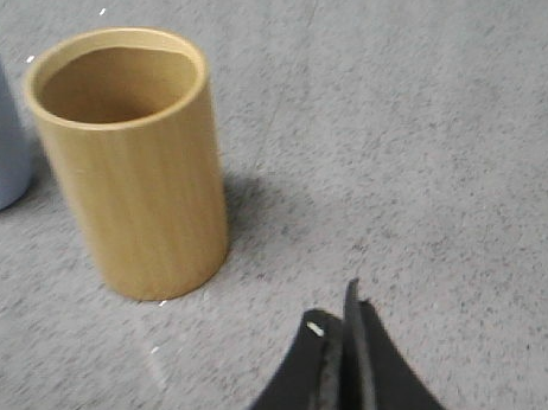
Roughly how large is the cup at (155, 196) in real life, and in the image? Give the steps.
Physical size ≈ 14.8 cm
Opposite edges: (99, 30), (188, 290)
Size in the image = √((188 − 99)² + (290 − 30)²) = 275 px
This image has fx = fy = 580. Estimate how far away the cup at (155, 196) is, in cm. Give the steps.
Depth = focal length × physical size ÷ size in the image = 580 × 14.8 ÷ 275 = 31.2 cm
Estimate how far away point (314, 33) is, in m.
0.538
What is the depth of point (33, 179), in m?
0.402
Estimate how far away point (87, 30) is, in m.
0.532
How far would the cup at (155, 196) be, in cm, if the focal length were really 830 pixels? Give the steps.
Depth = focal length × physical size ÷ size in the image = 830 × 14.8 ÷ 275 = 44.7 cm
